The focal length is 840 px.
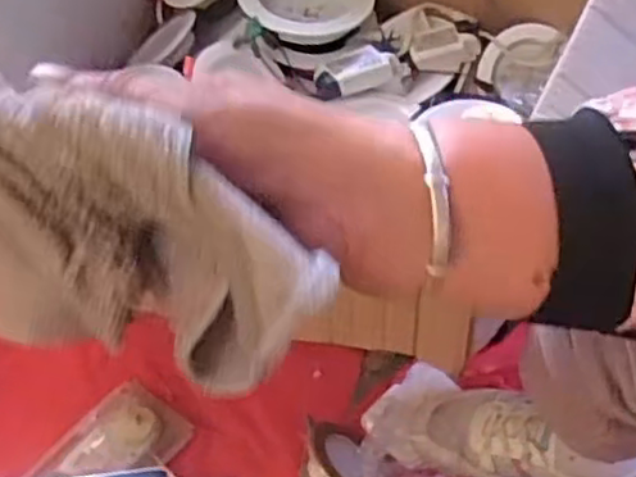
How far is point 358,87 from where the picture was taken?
86.2 cm

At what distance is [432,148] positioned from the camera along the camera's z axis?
288 millimetres

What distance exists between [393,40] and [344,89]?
80mm

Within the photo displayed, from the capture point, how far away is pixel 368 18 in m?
0.902

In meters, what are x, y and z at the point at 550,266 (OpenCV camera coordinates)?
(0.084, 0.010, 0.297)

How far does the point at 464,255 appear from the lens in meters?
0.293

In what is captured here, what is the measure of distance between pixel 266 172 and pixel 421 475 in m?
0.542

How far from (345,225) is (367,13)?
2.166 feet

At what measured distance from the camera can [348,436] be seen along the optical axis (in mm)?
793

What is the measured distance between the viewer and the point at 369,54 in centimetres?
85.8

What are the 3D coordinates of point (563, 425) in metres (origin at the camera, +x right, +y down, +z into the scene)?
(0.184, 0.139, 0.604)

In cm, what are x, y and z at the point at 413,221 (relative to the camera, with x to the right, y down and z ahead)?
(3.3, -0.6, 28.8)

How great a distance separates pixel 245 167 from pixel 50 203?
2.96 inches

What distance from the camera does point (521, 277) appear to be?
0.979ft

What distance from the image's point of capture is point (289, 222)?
0.947 feet

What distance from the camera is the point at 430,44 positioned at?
0.865 metres

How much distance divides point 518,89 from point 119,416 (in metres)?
0.497
